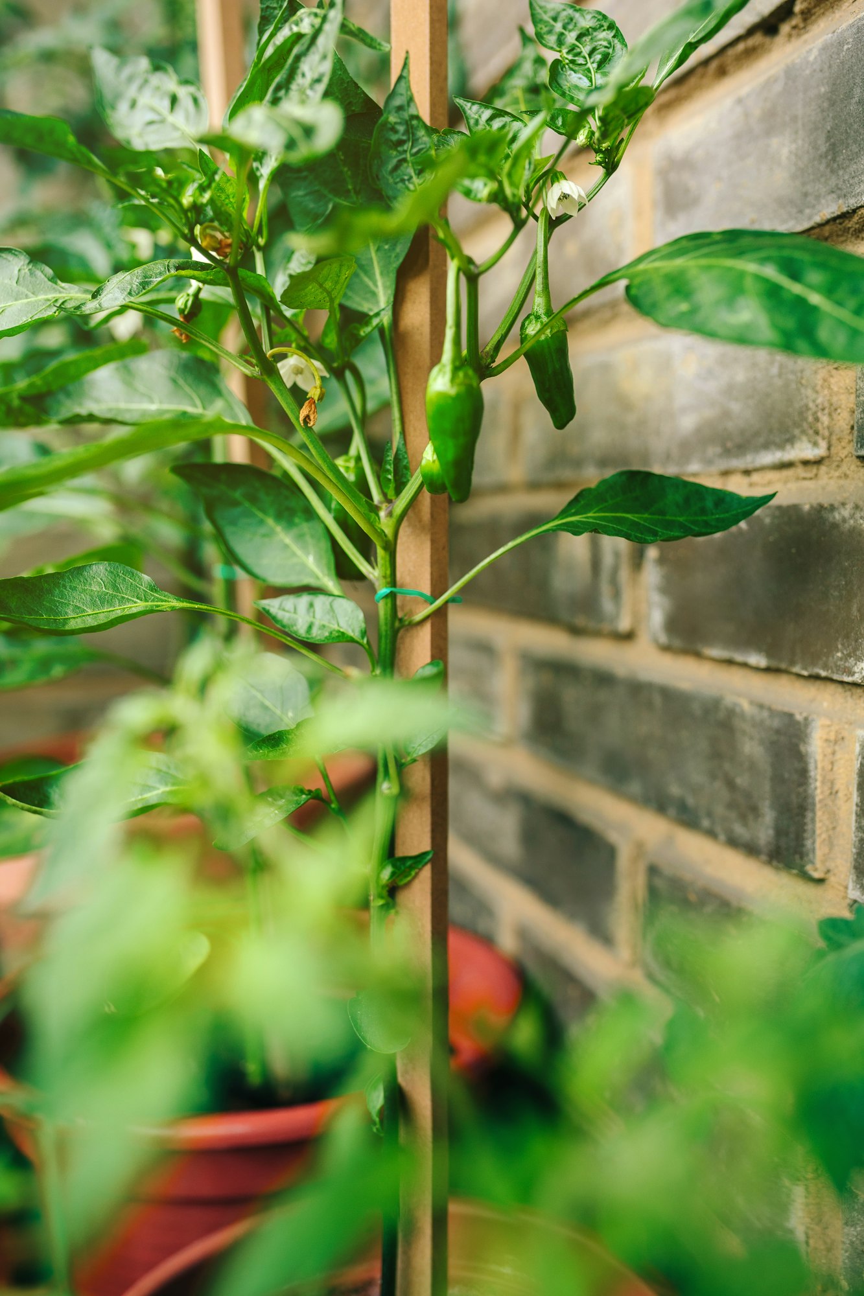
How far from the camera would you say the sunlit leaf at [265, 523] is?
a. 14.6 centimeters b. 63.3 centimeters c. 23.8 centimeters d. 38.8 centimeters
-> d
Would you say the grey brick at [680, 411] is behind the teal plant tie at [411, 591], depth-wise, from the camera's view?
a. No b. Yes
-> b
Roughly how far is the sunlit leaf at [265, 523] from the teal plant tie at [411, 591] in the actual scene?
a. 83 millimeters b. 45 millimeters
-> a
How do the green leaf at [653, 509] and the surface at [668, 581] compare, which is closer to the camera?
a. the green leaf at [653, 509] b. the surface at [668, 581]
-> a
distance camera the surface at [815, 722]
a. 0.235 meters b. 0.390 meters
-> b
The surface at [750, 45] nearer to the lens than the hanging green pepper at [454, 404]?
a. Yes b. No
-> b
